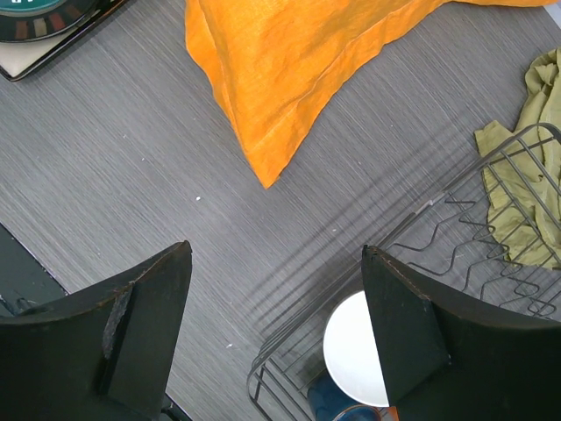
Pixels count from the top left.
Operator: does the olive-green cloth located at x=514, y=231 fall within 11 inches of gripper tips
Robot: no
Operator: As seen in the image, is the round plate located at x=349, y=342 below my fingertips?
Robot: yes
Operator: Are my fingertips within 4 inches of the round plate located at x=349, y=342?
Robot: no
